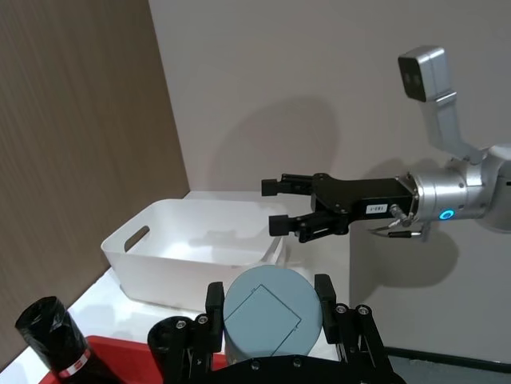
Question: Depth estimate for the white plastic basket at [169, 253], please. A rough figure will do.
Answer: 681 millimetres

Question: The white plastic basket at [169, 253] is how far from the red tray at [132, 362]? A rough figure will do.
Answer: 297 millimetres

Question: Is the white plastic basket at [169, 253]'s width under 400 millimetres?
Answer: yes

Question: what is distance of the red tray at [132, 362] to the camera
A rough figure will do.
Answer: 396 millimetres

